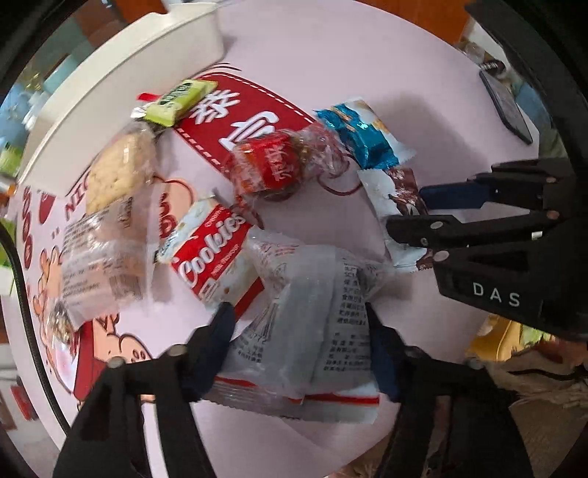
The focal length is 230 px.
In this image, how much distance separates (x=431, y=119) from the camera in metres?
0.178

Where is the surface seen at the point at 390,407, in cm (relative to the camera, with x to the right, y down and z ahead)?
(7.4, 12.0, 12.9)

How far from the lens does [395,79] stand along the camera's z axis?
191mm

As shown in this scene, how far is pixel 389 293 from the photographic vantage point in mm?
147

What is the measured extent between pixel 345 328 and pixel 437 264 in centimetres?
4.4

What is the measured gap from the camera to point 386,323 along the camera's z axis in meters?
0.143

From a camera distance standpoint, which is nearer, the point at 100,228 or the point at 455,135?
the point at 100,228

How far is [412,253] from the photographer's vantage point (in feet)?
0.458

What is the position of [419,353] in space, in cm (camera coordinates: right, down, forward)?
(4.7, 3.9, 6.8)

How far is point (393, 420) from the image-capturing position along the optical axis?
126 mm

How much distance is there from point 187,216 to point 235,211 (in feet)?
0.116

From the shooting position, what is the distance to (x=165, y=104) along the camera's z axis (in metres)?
0.165

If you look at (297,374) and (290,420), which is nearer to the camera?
(297,374)

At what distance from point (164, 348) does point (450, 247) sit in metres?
0.198

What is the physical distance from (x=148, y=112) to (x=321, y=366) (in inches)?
10.28

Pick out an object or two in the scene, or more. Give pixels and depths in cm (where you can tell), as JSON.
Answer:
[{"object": "grey-white packet", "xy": [312, 327], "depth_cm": 8.0}, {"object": "red wrapped candy", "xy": [268, 166], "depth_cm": 13.7}, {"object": "pale rice cracker", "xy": [121, 169], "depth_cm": 13.5}, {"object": "white tray", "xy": [121, 74]}, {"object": "clear-wrapped cake", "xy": [103, 243]}]

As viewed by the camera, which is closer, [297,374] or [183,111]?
[297,374]

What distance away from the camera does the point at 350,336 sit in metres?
0.084
